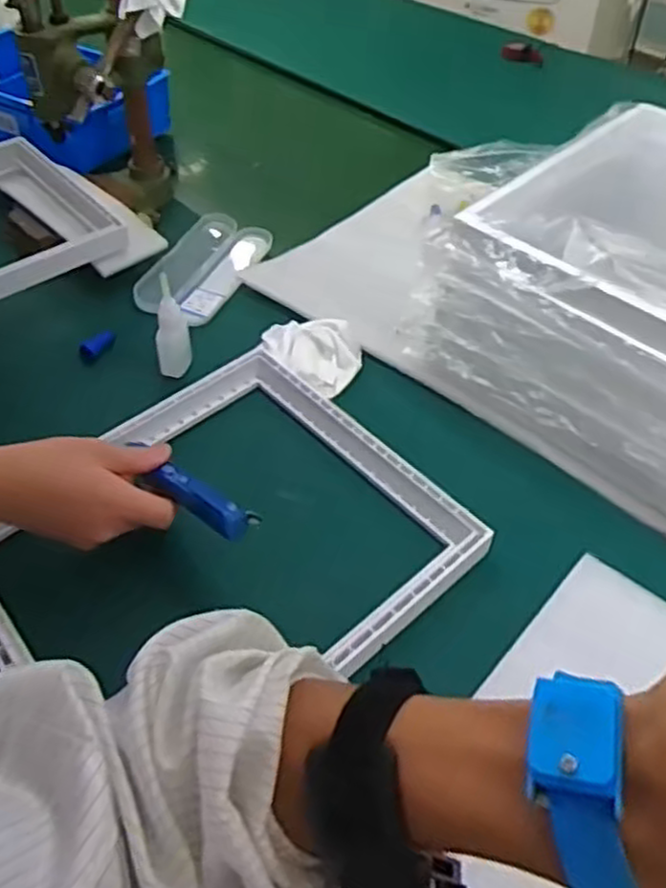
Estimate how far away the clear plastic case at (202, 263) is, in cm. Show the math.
Edges: (145, 313), (236, 222)
Real size ≈ 14.1 cm
Apparent size = √((236 - 145)² + (313 - 222)²) = 129 px
Focal length ≈ 750 px
Distance from the camera = focal length · real size / apparent size = 750 · 14.1 / 129 = 82.0 cm
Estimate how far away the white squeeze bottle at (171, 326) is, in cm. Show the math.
Edges: (163, 273), (174, 379)
Real size ≈ 9.9 cm
Apparent size = √((174 - 163)² + (379 - 273)²) = 107 px
Distance from the camera = focal length · real size / apparent size = 750 · 9.9 / 107 = 69.4 cm
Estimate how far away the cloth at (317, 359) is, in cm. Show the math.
Edges: (266, 351), (361, 351)
Real size ≈ 9.1 cm
Apparent size = 361 - 266 = 95 px
Distance from the camera = focal length · real size / apparent size = 750 · 9.1 / 95 = 71.8 cm
